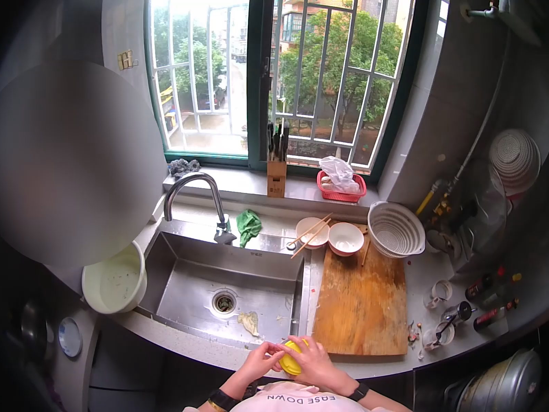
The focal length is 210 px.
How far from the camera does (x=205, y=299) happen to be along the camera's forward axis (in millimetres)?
841

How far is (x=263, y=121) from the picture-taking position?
31.67 inches

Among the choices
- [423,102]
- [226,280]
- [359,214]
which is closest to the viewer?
[423,102]

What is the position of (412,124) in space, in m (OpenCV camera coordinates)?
(0.468, -0.279, 0.569)

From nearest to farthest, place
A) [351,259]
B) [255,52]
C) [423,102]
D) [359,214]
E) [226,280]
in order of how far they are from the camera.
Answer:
[423,102] → [255,52] → [351,259] → [359,214] → [226,280]

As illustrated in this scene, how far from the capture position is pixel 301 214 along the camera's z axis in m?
0.876

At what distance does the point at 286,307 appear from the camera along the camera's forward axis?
0.826m

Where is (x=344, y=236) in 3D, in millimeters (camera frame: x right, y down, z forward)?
(243, 108, 702)

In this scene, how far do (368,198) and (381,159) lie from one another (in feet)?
0.587

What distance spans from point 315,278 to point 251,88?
2.338ft

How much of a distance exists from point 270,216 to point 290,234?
128 mm

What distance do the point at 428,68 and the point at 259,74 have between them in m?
0.573

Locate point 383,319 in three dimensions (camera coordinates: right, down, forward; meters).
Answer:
(0.340, 0.370, 0.536)

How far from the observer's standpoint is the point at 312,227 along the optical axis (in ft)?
2.547

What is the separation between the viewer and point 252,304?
0.844 metres

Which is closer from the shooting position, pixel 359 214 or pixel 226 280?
pixel 359 214

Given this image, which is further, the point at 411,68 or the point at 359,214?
the point at 359,214

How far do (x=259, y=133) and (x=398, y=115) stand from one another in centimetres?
55.6

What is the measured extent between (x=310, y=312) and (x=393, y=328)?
0.282 m

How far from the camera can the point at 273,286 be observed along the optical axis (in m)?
0.895

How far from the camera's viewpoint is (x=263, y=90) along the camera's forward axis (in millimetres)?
689

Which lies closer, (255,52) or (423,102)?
(423,102)

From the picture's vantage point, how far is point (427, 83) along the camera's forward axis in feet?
1.454
